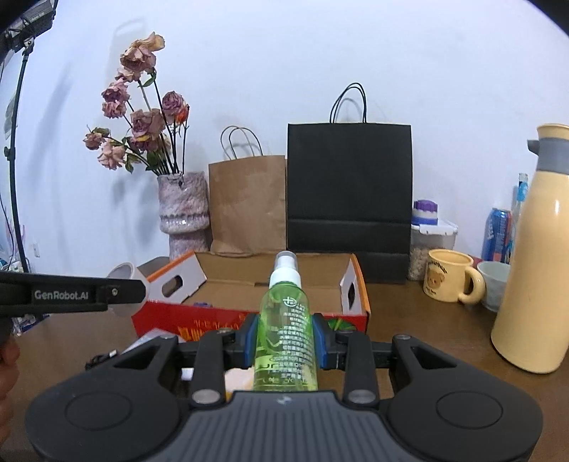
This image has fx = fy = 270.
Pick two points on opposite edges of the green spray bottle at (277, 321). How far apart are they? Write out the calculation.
Actual size ~ 2.8 cm
Opposite edges: (258, 321), (312, 321)
Apparent size = 312 - 258 = 54 px
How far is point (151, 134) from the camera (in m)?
0.490
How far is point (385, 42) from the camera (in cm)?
47.1
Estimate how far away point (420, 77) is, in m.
0.482
